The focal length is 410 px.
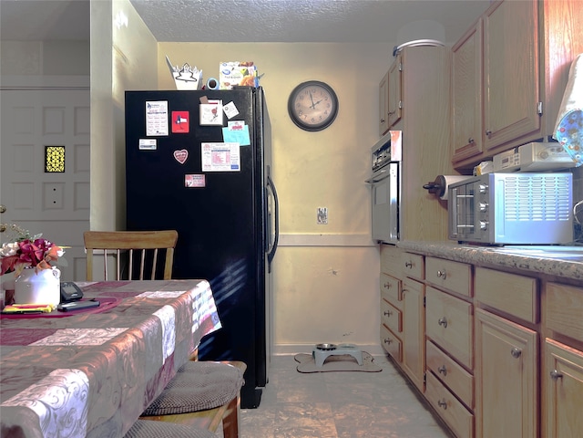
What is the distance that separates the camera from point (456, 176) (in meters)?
2.41

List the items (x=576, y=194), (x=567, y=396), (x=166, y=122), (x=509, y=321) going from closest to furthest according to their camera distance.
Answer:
(x=567, y=396) < (x=509, y=321) < (x=576, y=194) < (x=166, y=122)

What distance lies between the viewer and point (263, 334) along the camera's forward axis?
2.29 metres

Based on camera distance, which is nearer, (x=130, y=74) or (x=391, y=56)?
(x=130, y=74)

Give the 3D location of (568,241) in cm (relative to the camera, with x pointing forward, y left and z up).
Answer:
(169, -113, -9)

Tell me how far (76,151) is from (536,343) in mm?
3467

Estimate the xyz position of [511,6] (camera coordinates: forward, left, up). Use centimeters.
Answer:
(185, -98, 95)

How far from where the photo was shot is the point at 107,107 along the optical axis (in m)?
2.45

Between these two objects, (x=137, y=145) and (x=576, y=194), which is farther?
(x=137, y=145)

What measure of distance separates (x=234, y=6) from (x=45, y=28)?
1.55m

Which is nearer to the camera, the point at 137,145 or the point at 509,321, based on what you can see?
the point at 509,321

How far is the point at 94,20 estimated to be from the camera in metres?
2.44

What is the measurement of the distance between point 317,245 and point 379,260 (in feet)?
1.66

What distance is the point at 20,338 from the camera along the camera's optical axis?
29.4 inches

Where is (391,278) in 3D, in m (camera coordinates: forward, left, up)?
(2.88, -0.69, -0.41)

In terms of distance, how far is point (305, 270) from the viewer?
3.26 m

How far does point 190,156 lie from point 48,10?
169 cm

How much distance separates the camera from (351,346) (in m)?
3.09

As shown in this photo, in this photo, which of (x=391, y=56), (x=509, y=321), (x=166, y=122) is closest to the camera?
(x=509, y=321)

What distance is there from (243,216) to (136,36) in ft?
5.18

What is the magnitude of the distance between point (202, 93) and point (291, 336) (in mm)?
1937

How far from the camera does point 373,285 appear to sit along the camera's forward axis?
3271 millimetres

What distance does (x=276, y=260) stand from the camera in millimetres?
3250
